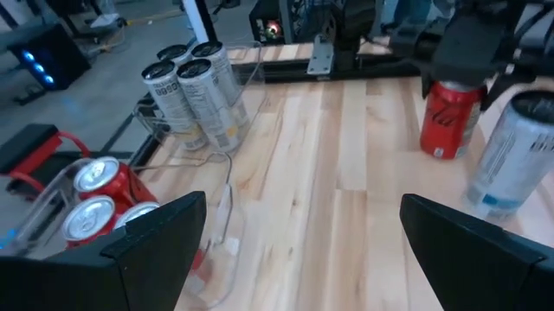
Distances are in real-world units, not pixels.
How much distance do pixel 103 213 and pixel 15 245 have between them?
13.5 centimetres

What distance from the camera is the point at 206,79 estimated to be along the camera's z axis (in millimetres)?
412

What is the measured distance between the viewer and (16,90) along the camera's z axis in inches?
119.24

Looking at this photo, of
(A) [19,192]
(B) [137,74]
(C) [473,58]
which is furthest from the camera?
(B) [137,74]

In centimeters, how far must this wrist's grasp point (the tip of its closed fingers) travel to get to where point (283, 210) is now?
30.5

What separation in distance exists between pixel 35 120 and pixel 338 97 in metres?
3.119

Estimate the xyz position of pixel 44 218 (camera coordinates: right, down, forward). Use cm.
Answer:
(-30.7, 8.0, 36.2)

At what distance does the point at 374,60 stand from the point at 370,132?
216 mm

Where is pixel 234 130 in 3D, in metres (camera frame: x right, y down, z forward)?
(-0.080, -0.050, 0.494)

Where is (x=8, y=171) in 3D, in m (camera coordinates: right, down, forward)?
(-1.494, 0.074, 1.528)

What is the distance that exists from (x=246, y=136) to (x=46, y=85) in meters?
3.488

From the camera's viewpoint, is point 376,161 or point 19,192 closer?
point 376,161

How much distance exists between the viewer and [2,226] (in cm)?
169.3

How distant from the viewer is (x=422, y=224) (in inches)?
3.64

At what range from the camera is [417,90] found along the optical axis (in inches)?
21.33

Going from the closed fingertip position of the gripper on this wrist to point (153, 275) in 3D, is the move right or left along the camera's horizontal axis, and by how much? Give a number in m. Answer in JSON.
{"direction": "left", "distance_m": 0.043}

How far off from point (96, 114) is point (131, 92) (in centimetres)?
36.6

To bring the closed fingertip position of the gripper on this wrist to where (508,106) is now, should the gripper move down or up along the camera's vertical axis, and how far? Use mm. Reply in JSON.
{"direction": "up", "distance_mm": 68}

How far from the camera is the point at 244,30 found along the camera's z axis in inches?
119.70

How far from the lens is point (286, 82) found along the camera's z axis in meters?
0.644

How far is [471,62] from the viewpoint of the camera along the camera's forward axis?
26.0 cm

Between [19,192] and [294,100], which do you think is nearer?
[294,100]

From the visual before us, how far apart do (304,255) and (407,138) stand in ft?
0.852

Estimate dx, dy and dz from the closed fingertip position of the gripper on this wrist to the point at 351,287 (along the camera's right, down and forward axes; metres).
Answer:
(0.072, 0.129, 0.210)

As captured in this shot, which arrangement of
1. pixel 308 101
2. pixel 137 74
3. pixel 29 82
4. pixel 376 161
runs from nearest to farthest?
pixel 376 161 → pixel 308 101 → pixel 137 74 → pixel 29 82

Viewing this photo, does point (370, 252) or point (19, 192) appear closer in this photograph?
point (370, 252)

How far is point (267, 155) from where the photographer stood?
19.39 inches
